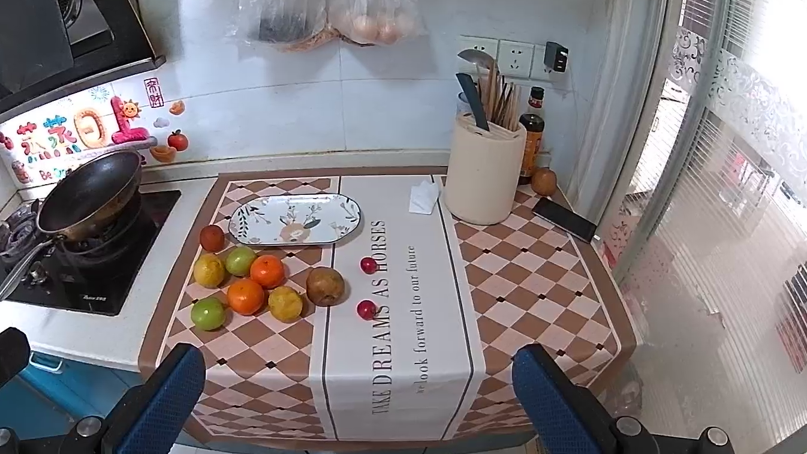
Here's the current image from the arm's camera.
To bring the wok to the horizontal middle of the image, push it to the right.
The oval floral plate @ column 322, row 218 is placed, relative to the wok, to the right in this shot.
